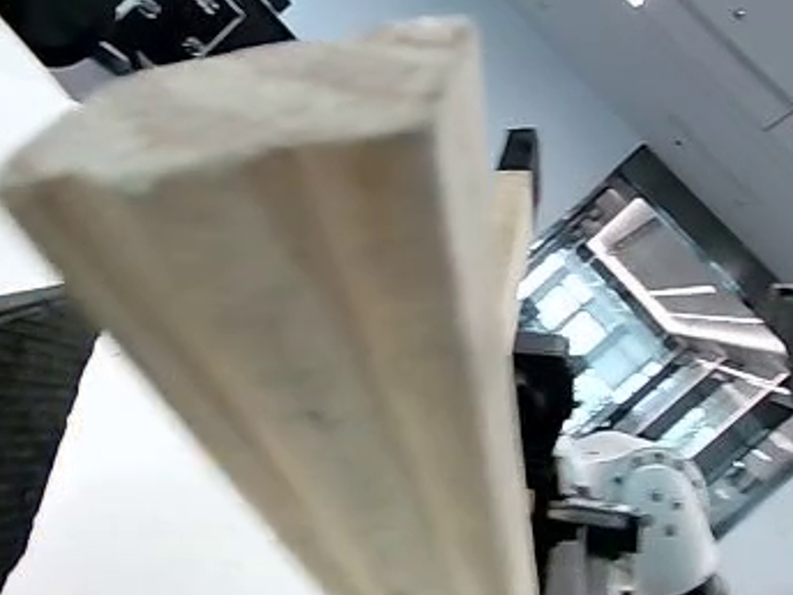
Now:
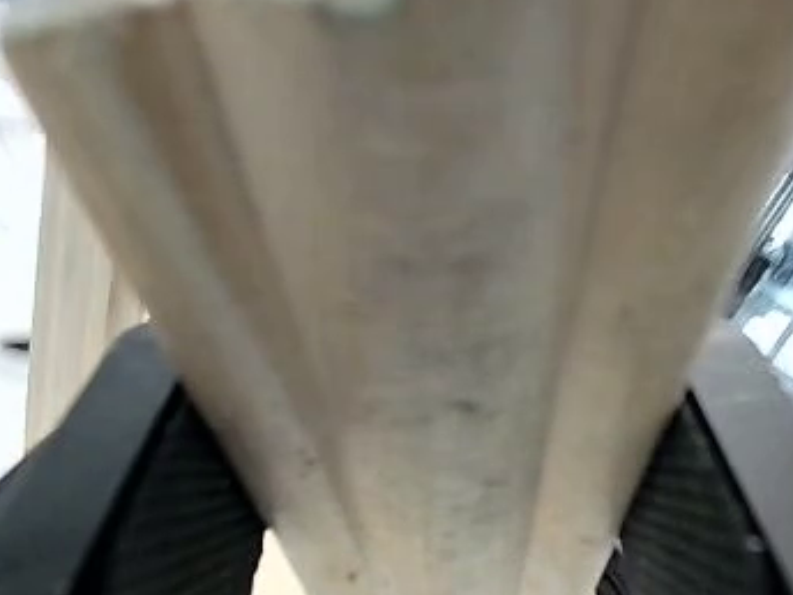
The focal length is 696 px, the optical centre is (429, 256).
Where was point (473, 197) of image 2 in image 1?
moved
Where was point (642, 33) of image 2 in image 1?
moved
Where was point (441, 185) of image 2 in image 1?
moved
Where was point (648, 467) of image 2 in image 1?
on the gripper
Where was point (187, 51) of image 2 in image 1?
moved
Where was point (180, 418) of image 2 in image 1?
on the gripper
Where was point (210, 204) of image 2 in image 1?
moved
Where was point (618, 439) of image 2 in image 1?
moved
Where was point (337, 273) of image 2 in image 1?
moved
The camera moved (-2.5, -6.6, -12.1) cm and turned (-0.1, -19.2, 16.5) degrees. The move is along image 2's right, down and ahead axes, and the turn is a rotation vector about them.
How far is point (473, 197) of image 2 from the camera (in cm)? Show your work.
Match in image 1: it moved, so can't triangulate
Depth ≈ 4.6 cm
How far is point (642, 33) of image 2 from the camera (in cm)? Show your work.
Match in image 1: it moved, so can't triangulate
Depth ≈ 4.1 cm
